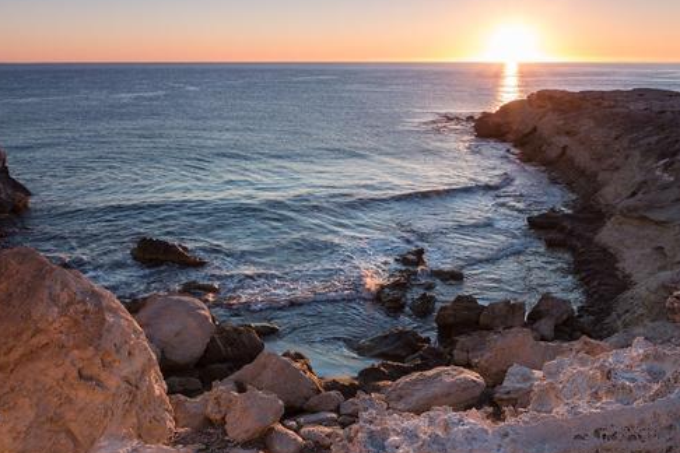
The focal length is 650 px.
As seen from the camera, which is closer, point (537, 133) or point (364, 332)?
point (364, 332)

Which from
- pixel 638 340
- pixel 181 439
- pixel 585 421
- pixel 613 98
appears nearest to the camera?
pixel 585 421

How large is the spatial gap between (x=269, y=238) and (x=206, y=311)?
13158 millimetres

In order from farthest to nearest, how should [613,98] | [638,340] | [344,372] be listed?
[613,98]
[344,372]
[638,340]

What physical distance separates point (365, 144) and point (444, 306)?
41.3 metres

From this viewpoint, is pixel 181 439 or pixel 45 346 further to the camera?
pixel 181 439

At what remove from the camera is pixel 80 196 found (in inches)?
1435

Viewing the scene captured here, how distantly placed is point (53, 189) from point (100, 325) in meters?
32.9

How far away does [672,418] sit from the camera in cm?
585

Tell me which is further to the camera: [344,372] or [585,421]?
[344,372]

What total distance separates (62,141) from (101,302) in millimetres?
52813

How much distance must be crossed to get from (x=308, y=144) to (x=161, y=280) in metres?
36.7

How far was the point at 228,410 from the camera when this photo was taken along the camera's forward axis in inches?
414

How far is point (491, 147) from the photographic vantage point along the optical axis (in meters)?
58.2

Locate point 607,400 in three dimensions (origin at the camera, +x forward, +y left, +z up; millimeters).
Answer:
(6121, -2501, -1622)

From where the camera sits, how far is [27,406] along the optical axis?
26.9 feet

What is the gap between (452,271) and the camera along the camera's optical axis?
23958 millimetres

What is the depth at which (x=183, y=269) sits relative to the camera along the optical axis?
80.6 ft

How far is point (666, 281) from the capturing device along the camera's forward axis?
18260 millimetres

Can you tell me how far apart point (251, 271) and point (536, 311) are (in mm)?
10567

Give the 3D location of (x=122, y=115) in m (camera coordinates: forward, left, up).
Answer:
(79.21, 26.96, 13.79)

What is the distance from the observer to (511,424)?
5883mm

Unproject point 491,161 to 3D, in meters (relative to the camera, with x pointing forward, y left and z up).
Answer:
(50.46, -11.90, 5.11)
